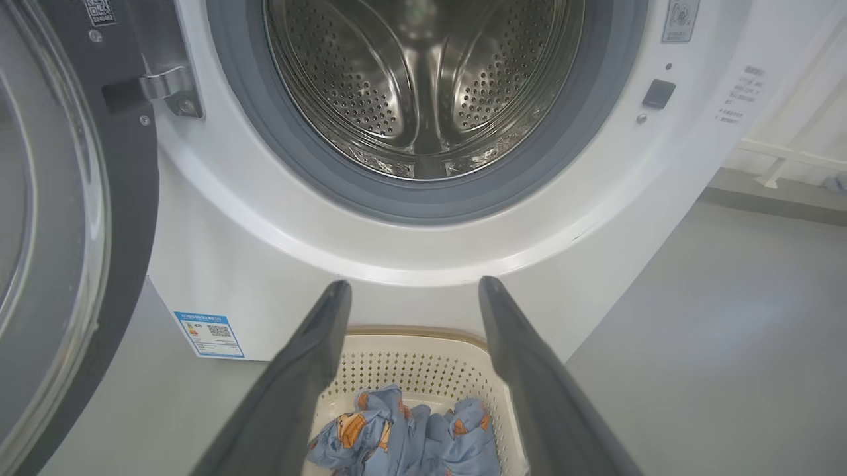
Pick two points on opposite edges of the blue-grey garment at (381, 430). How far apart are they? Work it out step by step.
Actual span ~ 19.2 cm
Opposite edges: (321, 430), (492, 430)
Span in the image = 492 - 321 = 171 px
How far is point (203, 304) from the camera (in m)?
0.385
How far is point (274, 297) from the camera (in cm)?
38.0
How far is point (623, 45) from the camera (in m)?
0.236
